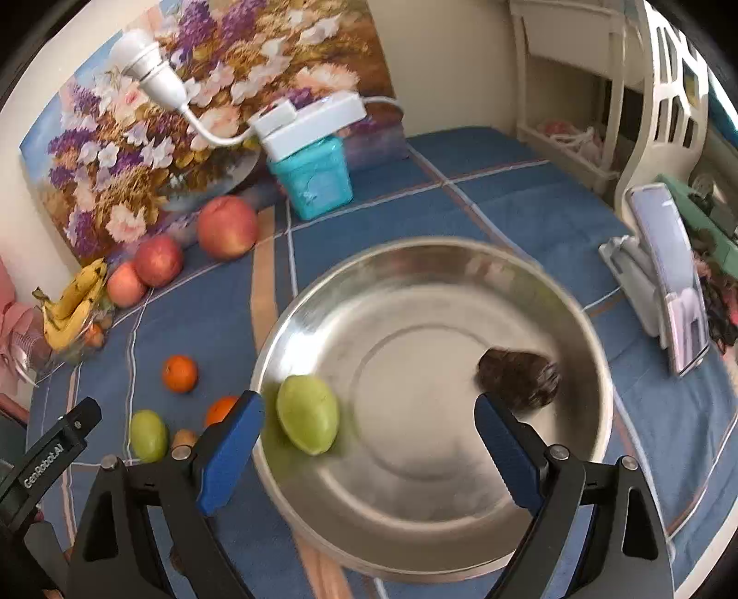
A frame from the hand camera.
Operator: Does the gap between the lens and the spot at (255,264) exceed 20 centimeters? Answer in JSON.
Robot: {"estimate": true}
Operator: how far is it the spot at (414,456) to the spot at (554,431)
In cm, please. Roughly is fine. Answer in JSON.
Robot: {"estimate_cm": 9}
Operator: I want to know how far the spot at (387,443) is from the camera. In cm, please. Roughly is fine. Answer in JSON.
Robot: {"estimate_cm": 17}
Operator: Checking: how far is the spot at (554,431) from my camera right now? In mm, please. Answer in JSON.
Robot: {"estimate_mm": 143}
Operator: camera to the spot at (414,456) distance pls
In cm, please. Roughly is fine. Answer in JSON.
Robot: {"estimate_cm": 16}
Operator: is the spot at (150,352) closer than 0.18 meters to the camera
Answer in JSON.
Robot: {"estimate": false}
